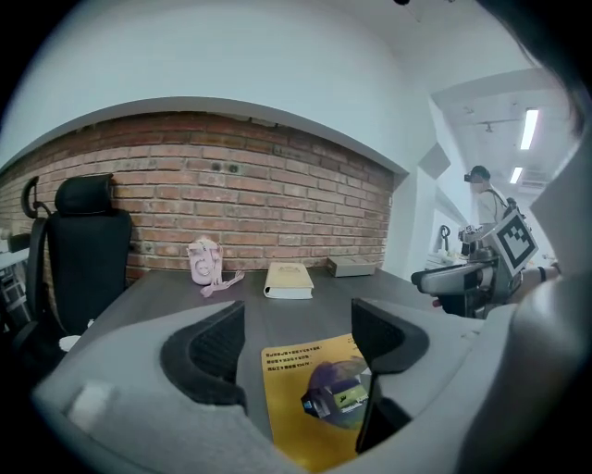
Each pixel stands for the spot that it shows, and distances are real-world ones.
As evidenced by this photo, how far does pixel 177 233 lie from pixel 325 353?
65.2cm

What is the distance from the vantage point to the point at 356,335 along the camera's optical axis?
7.5 centimetres

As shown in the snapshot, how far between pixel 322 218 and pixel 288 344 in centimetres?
58.2

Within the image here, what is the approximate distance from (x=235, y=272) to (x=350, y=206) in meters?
0.696

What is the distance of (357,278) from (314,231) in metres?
0.316

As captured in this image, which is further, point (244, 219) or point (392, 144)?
point (392, 144)

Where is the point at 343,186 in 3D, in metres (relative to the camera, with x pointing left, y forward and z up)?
(-0.253, 0.740, 0.268)

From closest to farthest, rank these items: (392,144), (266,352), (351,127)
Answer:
(266,352) < (351,127) < (392,144)

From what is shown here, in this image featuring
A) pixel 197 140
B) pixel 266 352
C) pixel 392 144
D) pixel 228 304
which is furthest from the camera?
pixel 392 144

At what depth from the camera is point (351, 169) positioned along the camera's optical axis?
0.746 meters

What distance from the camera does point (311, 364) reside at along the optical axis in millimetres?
214

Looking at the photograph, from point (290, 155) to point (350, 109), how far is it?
380mm

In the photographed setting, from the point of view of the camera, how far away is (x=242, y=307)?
80 millimetres

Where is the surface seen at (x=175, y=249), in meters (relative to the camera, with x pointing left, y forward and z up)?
(0.517, 0.472, -0.064)

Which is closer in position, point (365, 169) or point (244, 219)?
point (244, 219)

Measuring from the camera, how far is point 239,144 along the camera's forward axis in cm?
50.6

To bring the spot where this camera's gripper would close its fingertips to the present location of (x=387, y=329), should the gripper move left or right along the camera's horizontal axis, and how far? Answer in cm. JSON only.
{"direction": "right", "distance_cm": 3.2}

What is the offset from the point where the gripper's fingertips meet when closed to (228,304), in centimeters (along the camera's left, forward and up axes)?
(5.2, -3.4, 1.0)

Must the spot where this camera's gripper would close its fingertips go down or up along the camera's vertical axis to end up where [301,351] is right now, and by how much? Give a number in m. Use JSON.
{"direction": "down", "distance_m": 0.194}

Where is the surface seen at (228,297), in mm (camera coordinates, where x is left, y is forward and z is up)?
(224, 395, -202)

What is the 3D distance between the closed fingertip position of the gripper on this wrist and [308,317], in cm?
30.9

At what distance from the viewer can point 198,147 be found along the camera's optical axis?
444 mm

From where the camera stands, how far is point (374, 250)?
92.8 centimetres

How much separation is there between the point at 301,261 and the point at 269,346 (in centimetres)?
47.6

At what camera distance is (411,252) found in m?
0.824

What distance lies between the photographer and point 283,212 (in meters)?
0.632

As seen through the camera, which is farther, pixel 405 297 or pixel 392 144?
pixel 392 144
